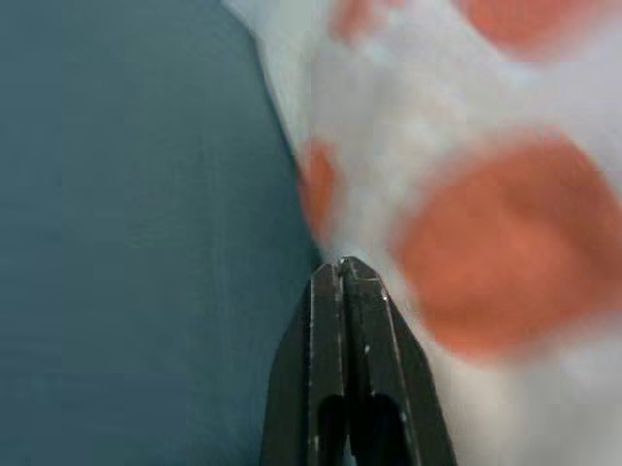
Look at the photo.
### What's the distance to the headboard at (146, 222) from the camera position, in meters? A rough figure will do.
roughly 0.19 m

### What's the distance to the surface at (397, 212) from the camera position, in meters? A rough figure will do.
roughly 0.12 m

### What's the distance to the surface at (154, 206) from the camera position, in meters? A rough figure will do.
roughly 0.20 m

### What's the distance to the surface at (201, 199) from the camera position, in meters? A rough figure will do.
roughly 0.22 m

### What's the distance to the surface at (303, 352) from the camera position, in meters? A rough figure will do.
roughly 0.07 m

